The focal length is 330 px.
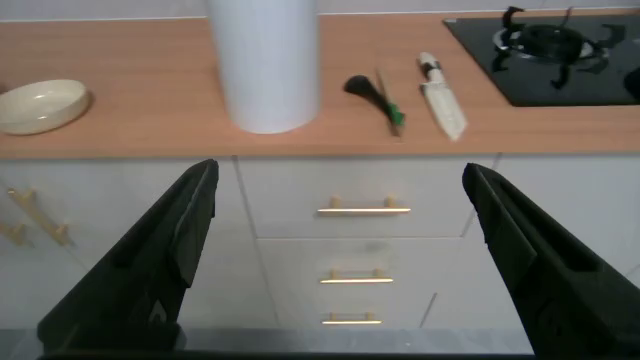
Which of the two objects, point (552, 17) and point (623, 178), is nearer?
point (623, 178)

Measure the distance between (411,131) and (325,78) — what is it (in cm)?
19.4

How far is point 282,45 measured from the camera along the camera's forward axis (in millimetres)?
380

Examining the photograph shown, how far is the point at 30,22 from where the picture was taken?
0.82 m

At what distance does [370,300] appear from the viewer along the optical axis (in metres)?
0.79

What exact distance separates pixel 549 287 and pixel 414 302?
0.79 meters

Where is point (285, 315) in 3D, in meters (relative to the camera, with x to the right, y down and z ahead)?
(-0.088, 0.362, 0.864)

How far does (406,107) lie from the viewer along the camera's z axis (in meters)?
0.51

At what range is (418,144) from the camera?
44.4 cm

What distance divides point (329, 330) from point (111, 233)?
659 millimetres

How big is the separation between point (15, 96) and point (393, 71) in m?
0.61

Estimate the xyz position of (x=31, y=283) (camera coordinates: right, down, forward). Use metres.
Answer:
(-0.694, 0.255, 0.789)

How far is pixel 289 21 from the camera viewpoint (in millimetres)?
370

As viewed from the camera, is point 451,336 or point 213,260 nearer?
point 213,260

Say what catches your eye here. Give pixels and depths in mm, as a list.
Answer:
- white ribbed utensil holder (264, 61): 384 mm
- black-and-green utensil (377, 98): 499 mm
- white knife (441, 97): 509 mm
- black gas hob (550, 50): 616 mm
- shallow cream plate (41, 105): 517 mm

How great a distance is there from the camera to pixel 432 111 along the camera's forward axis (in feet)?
1.63

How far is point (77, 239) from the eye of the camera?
2.076ft

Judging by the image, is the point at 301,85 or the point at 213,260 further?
the point at 213,260
